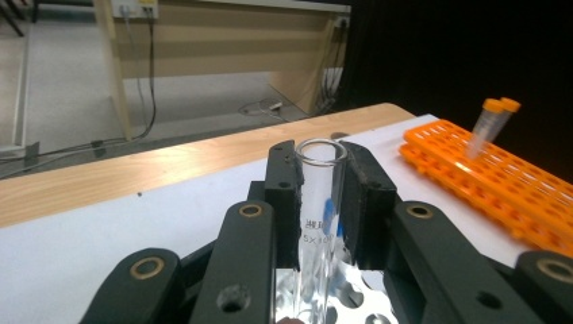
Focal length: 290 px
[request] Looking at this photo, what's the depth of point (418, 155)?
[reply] 44.7 cm.
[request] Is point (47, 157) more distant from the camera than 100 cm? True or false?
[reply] True.
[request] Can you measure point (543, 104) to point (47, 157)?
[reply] 197.3 cm.
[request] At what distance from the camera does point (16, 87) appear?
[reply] 179.3 cm.
